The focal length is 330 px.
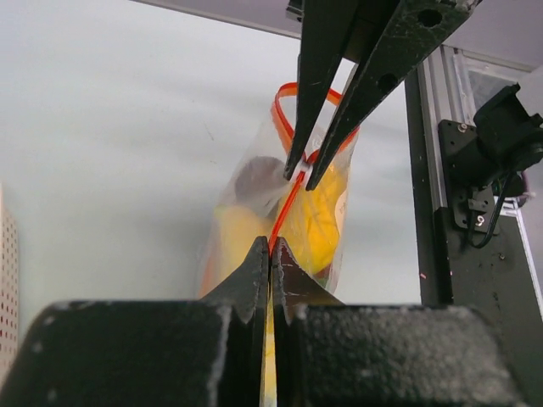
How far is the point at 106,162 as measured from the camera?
420mm

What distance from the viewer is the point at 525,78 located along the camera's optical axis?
38.0 cm

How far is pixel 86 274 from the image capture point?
0.35m

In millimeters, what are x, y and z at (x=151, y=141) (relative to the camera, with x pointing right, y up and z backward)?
(-164, 81, -446)

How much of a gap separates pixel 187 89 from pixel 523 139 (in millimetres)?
444

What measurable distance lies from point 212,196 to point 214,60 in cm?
24.9

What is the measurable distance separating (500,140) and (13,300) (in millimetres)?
557

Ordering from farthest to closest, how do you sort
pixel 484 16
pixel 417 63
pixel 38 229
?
pixel 484 16 > pixel 38 229 > pixel 417 63

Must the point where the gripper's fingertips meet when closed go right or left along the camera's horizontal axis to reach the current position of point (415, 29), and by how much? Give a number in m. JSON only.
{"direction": "right", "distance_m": 0.053}

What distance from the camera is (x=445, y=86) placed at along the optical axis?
60.6 cm

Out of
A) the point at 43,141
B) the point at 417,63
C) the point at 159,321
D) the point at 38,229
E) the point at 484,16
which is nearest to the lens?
the point at 159,321

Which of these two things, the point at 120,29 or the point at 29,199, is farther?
the point at 120,29

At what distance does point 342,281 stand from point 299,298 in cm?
33.4

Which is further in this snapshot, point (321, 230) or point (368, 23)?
point (321, 230)

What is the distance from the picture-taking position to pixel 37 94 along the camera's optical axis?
450mm

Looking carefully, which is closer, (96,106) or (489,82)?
(96,106)

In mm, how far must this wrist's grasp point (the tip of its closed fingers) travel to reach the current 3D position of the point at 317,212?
81

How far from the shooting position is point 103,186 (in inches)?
15.91

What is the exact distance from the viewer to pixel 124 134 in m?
0.44

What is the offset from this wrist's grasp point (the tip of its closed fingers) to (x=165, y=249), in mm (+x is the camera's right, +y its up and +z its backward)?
(-122, -37, -231)

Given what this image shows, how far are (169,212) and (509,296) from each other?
17.49 inches

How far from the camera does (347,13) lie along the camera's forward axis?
0.409 feet

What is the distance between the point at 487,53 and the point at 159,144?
0.64 meters

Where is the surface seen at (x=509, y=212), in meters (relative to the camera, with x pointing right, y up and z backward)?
(0.349, -0.016, -0.489)

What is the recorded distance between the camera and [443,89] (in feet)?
1.97

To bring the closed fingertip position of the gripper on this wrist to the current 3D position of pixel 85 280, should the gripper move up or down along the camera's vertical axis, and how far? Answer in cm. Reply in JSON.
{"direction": "down", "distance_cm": 6.6}

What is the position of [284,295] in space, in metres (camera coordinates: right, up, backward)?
(0.003, -0.023, -0.083)
